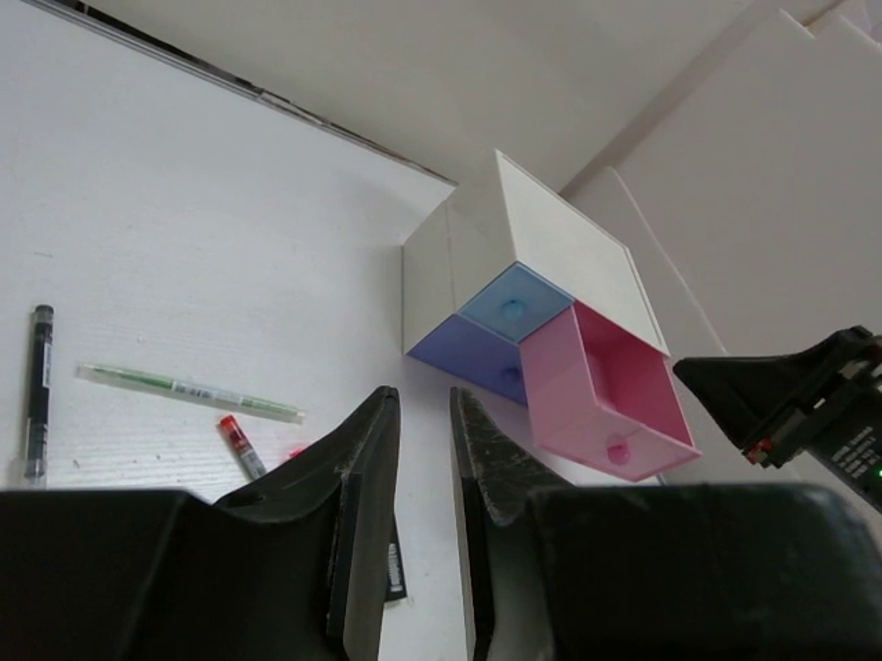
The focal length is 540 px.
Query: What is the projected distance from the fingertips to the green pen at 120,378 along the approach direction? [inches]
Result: about 4 inches
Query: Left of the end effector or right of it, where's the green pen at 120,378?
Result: left
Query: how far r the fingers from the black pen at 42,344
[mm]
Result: about 284 millimetres
